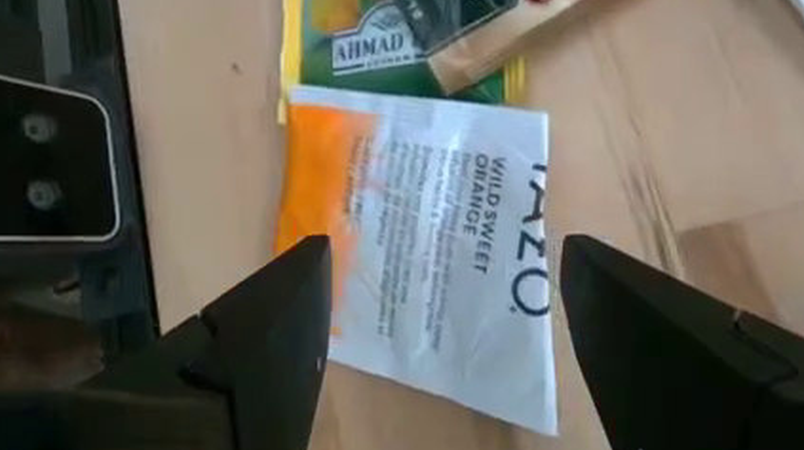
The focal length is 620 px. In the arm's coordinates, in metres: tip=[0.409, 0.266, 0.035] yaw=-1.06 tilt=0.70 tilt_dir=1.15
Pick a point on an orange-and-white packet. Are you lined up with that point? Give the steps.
Orange-and-white packet: pixel (426, 262)
Going straight down, the gripper lands at: (510, 258)
Error right in the image ≈ -0.020 m
Error up in the image ≈ 0.000 m
Image right, in the arm's axes = (cos(yaw), sin(yaw)) = (cos(-1.06), sin(-1.06)) = (0.489, -0.872)
Image up, in the arm's axes = (-sin(yaw), cos(yaw)) = (0.872, 0.489)
Move = error right * image right + error up * image up = -0.020 * (0.489, -0.872) + 0.000 * (0.872, 0.489) = (-0.010, 0.017) m
Goal = tip + move = (0.409, 0.266) + (-0.010, 0.017) = (0.399, 0.283) m
Length of the move = sqrt((-0.010)^2 + 0.017^2) = 0.01972 m
Lined up (within 0.02 m)? 0.01972 < 0.02, so yes
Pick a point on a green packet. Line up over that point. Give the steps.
Green packet: pixel (388, 10)
Going straight down, the gripper lands at: (510, 258)
Error right in the image ≈ -0.026 m
Error up in the image ≈ 0.060 m
Image right, in the arm's axes = (cos(yaw), sin(yaw)) = (cos(-1.06), sin(-1.06)) = (0.489, -0.872)
Image up, in the arm's axes = (-sin(yaw), cos(yaw)) = (0.872, 0.489)
Move = error right * image right + error up * image up = -0.026 * (0.489, -0.872) + 0.060 * (0.872, 0.489) = (0.040, 0.052) m
Goal = tip + move = (0.409, 0.266) + (0.040, 0.052) = (0.449, 0.318) m
Length of the move = sqrt(0.040^2 + 0.052^2) = 0.066 m
Lined up before moving (within 0.02 m)? 0.066 >= 0.02, so no
